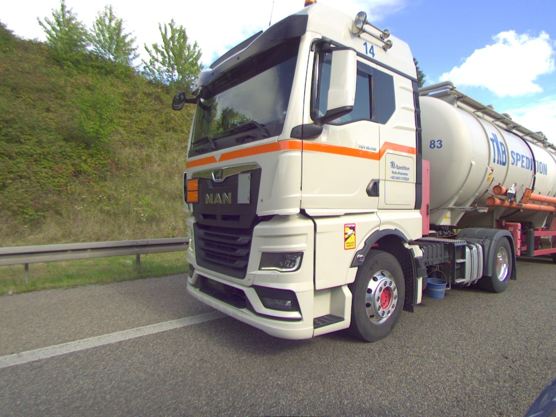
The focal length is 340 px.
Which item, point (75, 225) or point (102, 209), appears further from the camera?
point (102, 209)

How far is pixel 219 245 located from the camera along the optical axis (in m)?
4.06

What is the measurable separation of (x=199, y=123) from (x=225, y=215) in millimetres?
1684

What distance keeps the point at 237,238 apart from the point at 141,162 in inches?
500

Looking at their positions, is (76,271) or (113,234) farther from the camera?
(113,234)

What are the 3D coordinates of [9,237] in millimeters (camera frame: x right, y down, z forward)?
(-7071, 727, 9355)

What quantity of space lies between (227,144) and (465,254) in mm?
3944

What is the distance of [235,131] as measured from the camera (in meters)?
3.79

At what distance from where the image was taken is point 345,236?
3397mm

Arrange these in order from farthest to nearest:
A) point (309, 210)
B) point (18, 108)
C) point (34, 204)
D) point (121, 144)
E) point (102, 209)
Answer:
point (121, 144) > point (18, 108) > point (102, 209) > point (34, 204) > point (309, 210)

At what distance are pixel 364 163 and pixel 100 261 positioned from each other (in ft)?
27.5

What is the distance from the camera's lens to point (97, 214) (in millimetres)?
11332

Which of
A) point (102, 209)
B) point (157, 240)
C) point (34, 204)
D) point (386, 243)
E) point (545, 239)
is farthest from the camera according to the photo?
point (102, 209)

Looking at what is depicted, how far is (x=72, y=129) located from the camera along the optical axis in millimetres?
14348

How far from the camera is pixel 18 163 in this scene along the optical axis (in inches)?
426

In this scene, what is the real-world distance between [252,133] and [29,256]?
5.44 metres

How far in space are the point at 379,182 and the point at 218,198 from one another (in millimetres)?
1820

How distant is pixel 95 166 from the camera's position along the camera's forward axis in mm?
13288

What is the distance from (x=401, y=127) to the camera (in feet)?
13.2

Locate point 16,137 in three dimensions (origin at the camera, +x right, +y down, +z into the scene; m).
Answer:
(-8.43, -2.23, 11.43)

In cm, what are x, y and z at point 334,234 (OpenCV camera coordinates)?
(55, 24, 330)

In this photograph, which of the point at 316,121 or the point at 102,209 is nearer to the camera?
the point at 316,121

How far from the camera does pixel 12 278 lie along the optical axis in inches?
262
